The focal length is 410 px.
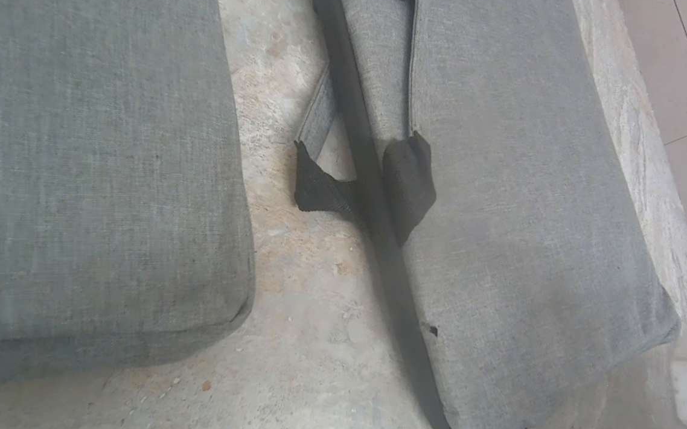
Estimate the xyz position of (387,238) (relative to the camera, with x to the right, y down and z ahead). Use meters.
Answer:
(0.023, 0.012, 0.209)

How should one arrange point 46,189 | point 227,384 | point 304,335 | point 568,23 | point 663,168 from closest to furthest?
point 46,189 → point 227,384 → point 304,335 → point 568,23 → point 663,168

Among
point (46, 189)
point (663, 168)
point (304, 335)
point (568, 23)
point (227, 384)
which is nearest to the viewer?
point (46, 189)

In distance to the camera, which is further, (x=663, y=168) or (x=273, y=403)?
(x=663, y=168)

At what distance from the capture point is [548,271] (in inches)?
9.81

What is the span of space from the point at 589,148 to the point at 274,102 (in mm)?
256

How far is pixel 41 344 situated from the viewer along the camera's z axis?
0.122 meters

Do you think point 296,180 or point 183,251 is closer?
point 183,251

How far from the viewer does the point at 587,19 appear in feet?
1.681

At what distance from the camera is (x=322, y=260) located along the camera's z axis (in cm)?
20.7

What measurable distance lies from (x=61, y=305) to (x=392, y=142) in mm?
155

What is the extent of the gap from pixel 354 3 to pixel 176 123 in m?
0.131

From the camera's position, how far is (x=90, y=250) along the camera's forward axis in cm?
12.8

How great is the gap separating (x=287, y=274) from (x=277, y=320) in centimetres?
2.1

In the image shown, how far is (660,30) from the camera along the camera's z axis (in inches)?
23.51

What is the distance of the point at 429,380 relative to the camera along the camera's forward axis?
201 mm

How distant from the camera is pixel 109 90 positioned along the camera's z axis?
0.467ft

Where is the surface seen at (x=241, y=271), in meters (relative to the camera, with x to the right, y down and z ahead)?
(-0.038, 0.020, 0.150)

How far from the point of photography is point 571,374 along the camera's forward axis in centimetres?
23.7

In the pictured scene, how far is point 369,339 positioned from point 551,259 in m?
0.132

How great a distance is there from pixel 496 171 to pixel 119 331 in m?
0.213

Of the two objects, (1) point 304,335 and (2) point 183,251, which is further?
(1) point 304,335

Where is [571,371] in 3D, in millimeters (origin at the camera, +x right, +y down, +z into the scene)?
(137, 89, 238)
